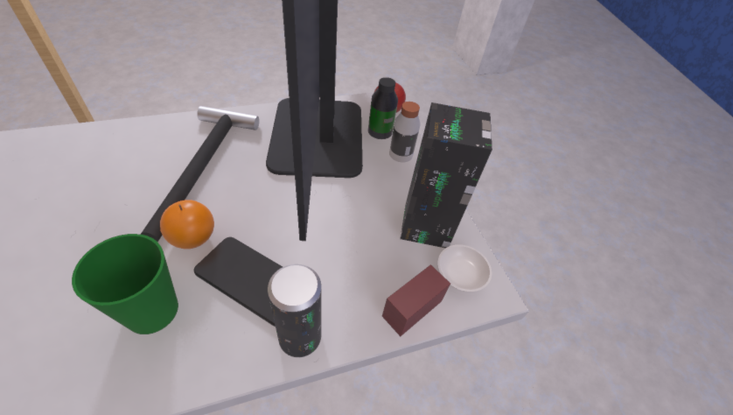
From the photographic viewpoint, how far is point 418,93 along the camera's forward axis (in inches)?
91.00

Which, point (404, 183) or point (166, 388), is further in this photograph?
point (404, 183)

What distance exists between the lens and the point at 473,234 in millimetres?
617

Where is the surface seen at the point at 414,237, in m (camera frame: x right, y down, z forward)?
(0.073, 0.046, 0.588)

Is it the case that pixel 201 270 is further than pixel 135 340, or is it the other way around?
pixel 201 270

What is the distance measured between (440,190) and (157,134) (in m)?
0.53

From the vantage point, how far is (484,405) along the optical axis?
1.20m

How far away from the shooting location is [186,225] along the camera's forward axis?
0.51m

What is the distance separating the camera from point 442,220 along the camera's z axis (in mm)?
546

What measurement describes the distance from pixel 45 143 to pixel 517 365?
4.571ft

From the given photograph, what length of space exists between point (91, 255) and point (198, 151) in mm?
274

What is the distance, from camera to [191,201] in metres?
0.53

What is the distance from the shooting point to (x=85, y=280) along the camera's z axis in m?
0.41

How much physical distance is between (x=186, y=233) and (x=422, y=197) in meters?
0.32

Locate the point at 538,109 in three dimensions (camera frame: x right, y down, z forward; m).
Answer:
(1.037, -0.593, 2.316)

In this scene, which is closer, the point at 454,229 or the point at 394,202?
the point at 454,229

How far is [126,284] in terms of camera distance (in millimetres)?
473

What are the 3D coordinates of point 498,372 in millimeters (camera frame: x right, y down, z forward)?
(437, 546, 1273)

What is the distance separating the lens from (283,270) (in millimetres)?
391

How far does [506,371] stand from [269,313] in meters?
1.06

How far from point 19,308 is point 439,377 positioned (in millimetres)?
1103
